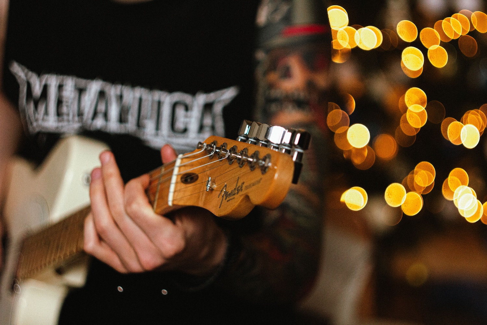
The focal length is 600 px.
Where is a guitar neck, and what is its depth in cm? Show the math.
Pixel: (179, 188)
Edge pixels: (21, 253), (290, 157)
Apparent span = sqrt((290 - 21)^2 + (253 - 157)^2) = 286 px
True span: about 35.9 cm
Distance = focal length * true span / apparent span = 600 * 35.9 / 286 = 75.3 cm
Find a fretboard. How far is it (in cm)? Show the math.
Pixel: (70, 235)
Edge pixels: (18, 266), (170, 174)
Apparent span = sqrt((170 - 18)^2 + (266 - 174)^2) = 178 px
True span: about 29.2 cm
Distance = focal length * true span / apparent span = 600 * 29.2 / 178 = 98.4 cm
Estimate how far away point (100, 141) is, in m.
1.063
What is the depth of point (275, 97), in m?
1.084
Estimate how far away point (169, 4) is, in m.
1.136
